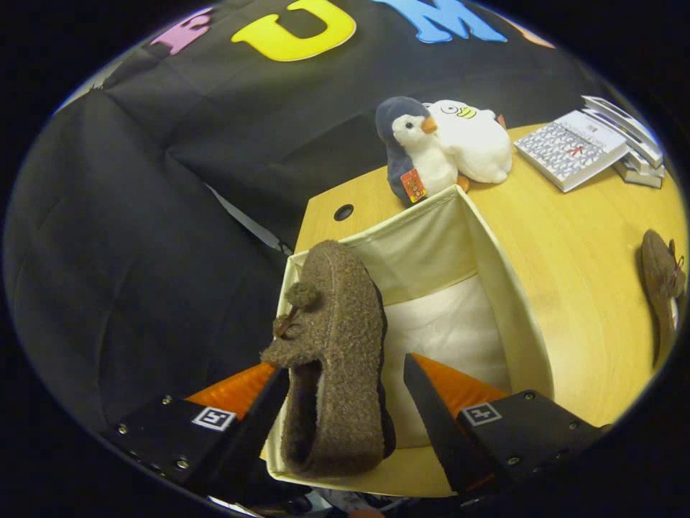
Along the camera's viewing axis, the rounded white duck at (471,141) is 291 mm out.
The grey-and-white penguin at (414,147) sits 308 mm from the camera.
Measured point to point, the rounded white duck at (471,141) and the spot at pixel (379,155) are 398 mm apart.
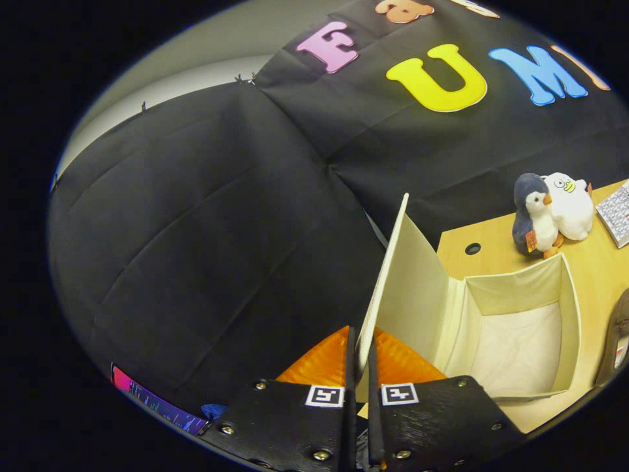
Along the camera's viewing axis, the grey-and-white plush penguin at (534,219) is 282 mm out.
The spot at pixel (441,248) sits 707 mm from the camera.
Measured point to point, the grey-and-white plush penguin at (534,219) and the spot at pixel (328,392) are 534 mm apart.
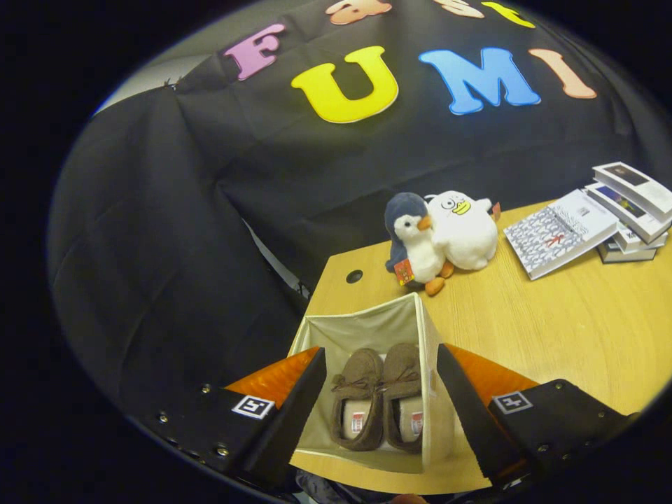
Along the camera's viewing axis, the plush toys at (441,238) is 419 mm out.
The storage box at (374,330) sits 330 mm from the camera.
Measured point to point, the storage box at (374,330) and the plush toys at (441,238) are 244 mm apart.
